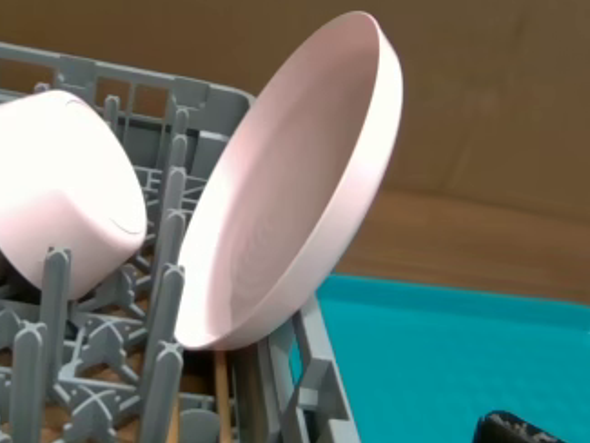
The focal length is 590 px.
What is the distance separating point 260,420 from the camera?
263 mm

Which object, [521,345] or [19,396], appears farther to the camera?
[521,345]

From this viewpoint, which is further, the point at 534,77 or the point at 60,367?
the point at 534,77

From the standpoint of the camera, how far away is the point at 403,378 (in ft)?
1.286

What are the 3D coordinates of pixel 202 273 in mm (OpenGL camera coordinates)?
(-53, -29, -332)

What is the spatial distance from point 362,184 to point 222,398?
0.142m

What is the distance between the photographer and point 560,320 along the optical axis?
503 mm

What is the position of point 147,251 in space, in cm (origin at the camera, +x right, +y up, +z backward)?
(-10.6, -2.2, -41.4)

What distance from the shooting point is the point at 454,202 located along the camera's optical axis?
27.01 inches

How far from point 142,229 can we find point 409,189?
0.418 meters

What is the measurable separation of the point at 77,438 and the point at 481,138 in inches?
21.02

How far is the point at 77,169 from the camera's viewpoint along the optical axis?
0.924 ft

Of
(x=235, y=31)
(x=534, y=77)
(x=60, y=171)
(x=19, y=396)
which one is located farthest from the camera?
(x=534, y=77)

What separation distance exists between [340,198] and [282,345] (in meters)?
0.084

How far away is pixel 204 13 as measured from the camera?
1.780 feet

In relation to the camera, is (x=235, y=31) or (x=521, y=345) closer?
(x=521, y=345)

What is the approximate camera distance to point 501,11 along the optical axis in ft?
1.948

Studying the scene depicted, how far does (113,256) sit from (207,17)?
12.87 inches

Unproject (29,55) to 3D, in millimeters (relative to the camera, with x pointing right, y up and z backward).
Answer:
(-214, 135, -448)

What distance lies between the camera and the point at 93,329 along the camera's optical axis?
30.8 centimetres

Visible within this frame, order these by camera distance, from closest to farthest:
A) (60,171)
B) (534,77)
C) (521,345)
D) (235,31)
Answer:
(60,171) < (521,345) < (235,31) < (534,77)

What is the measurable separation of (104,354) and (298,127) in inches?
6.57

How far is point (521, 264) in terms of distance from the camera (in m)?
0.597
